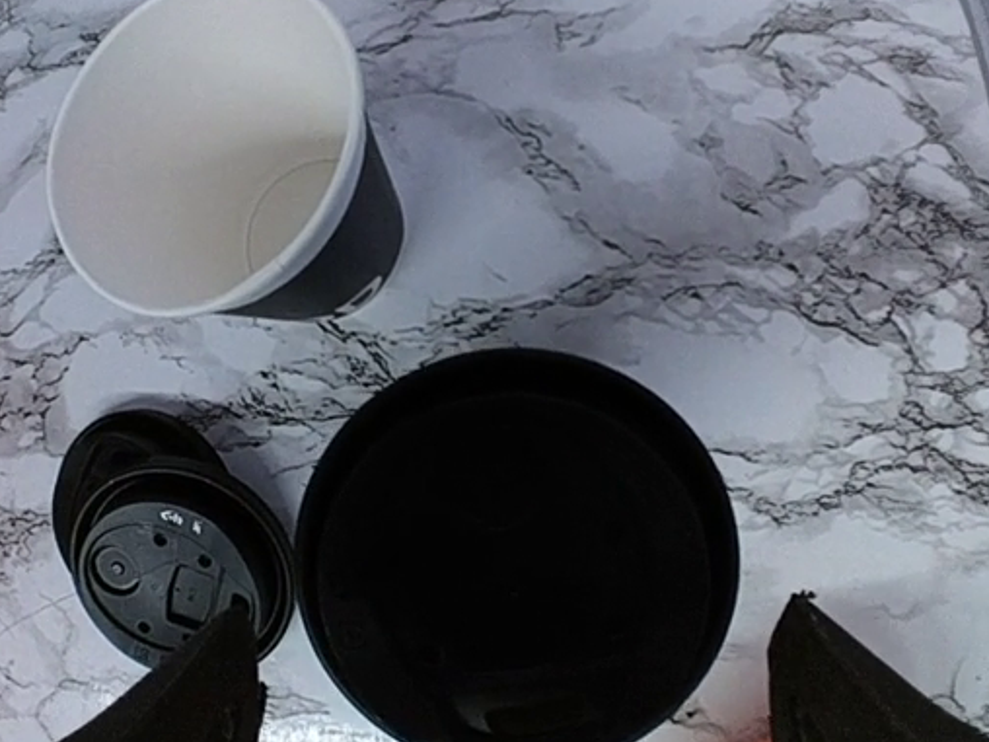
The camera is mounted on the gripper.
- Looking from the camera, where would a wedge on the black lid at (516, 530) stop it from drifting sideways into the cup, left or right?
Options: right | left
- left
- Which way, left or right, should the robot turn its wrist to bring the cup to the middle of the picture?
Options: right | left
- left
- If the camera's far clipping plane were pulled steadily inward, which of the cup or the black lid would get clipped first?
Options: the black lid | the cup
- the cup
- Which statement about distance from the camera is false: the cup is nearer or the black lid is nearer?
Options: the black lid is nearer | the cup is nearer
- the cup is nearer
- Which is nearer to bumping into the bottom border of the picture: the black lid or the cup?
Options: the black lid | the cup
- the black lid
